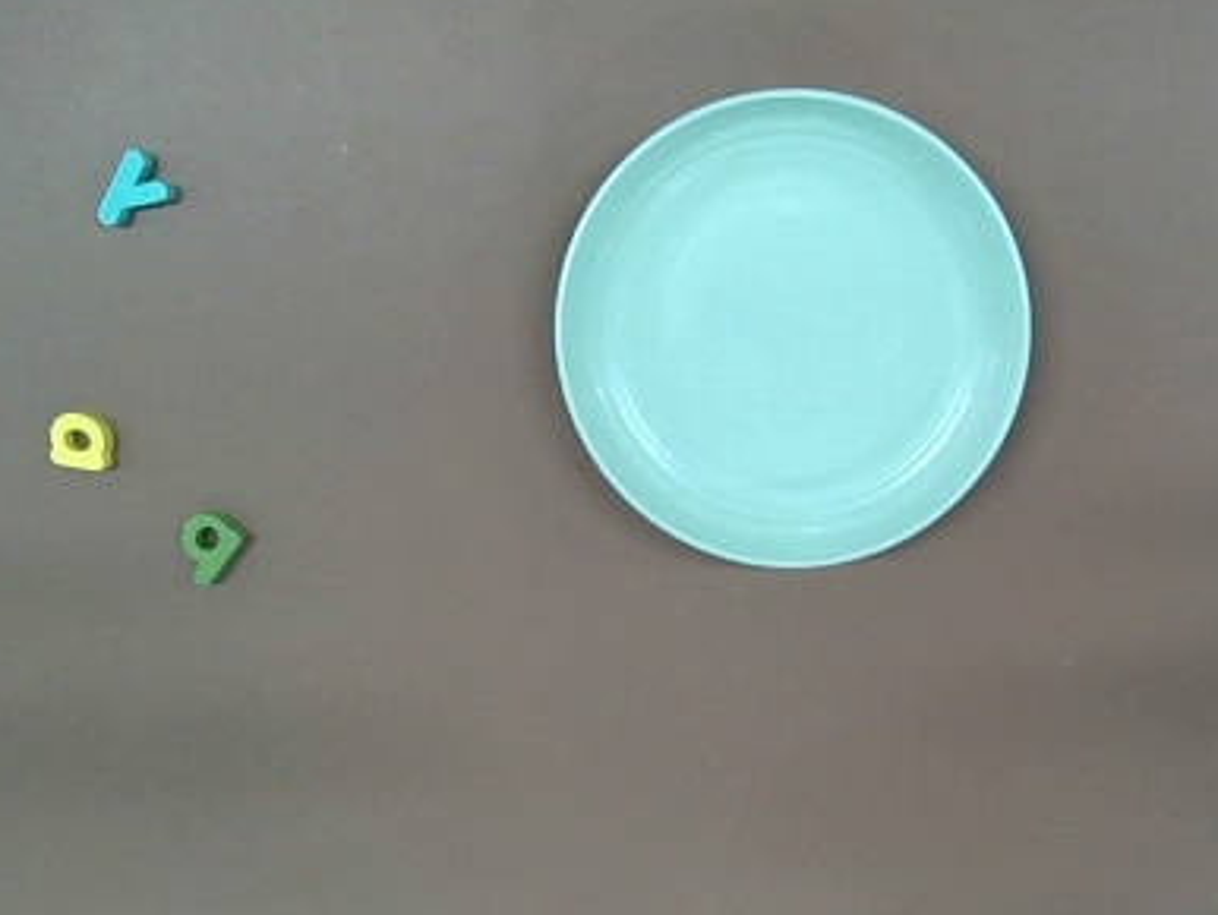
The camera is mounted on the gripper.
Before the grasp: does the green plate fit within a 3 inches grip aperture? nope
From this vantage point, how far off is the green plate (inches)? around 20.7 inches
